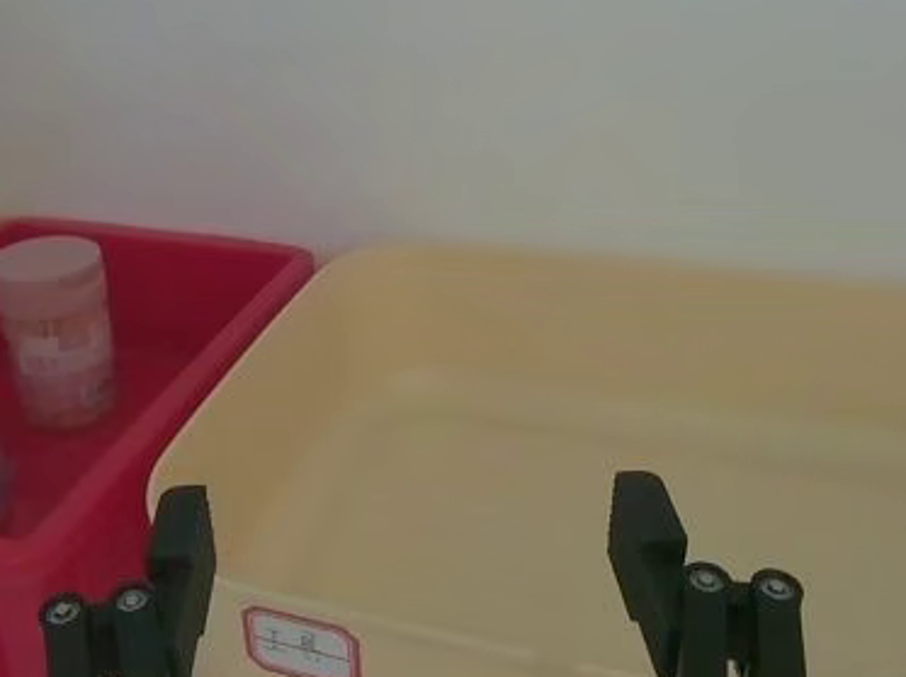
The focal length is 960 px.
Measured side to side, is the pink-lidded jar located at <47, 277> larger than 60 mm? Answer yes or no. No.
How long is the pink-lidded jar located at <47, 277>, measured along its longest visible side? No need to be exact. 87 mm.
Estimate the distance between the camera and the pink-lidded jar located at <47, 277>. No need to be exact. 409 mm.
